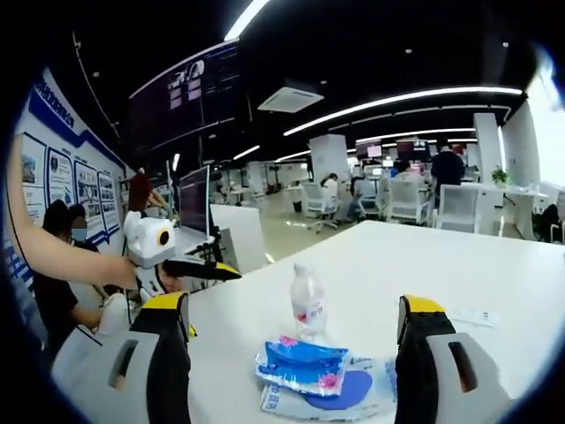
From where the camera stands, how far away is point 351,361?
22.9 cm

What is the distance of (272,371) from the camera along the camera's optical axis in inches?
8.23

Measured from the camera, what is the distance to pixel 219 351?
0.286 m

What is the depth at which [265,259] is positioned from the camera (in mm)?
2178

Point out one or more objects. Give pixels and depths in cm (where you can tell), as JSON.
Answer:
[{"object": "bottle", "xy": [307, 305], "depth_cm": 27.5}, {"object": "paler packet", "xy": [357, 393]}, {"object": "white slip", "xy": [477, 316]}, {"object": "blue packet", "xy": [300, 364], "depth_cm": 22.0}]

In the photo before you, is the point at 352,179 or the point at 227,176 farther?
the point at 227,176

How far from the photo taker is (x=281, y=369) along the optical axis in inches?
8.40

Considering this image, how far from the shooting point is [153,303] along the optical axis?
78 millimetres

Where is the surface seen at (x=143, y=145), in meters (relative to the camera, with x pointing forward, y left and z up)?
(0.571, 0.634, 0.302)

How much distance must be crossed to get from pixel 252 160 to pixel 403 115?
4.638 m

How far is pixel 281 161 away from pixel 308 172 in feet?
2.884

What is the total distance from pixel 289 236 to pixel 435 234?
285.6 centimetres

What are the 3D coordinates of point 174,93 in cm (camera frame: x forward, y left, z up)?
(48.8, 44.2, 46.4)

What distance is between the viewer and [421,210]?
2032 millimetres

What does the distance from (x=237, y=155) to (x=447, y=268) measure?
5473 mm

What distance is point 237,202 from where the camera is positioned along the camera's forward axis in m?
5.283

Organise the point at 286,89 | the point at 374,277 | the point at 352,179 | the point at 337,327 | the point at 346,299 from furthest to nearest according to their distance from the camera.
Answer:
the point at 352,179, the point at 286,89, the point at 374,277, the point at 346,299, the point at 337,327

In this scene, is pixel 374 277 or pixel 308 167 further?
pixel 308 167
